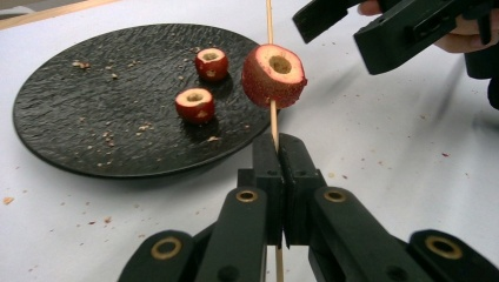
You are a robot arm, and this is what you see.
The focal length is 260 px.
the fruit near 274,80 how wide
In centimeters, please.

2.5 centimetres

Which is closer: the fruit near 274,80, the black plate?

The fruit

